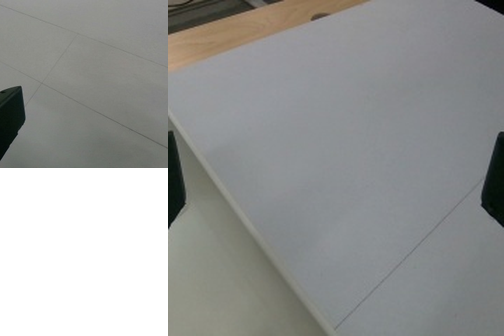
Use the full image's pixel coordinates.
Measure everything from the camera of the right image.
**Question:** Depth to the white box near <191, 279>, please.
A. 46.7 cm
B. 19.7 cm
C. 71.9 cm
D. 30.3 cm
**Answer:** B.

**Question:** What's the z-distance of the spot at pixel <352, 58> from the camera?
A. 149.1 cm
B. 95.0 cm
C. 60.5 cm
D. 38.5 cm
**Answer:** D.

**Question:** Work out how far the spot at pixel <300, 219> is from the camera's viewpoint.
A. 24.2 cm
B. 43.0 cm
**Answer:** A.

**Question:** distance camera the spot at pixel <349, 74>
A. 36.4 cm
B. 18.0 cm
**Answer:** A.

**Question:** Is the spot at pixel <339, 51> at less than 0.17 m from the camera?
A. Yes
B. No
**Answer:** B.

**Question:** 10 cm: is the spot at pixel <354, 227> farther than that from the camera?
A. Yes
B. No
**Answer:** A.

